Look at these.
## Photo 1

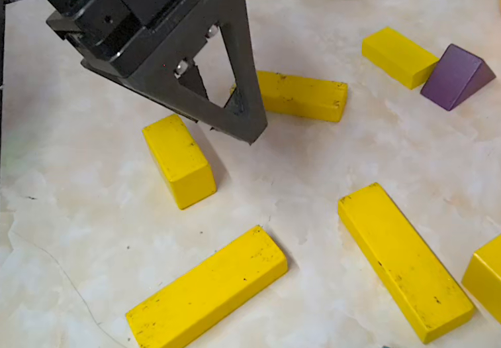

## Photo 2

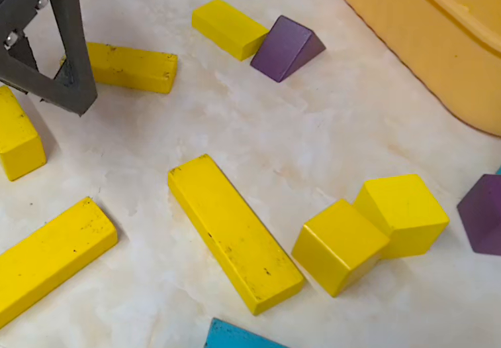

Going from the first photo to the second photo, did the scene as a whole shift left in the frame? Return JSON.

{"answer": "yes"}

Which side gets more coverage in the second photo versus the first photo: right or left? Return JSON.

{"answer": "right"}

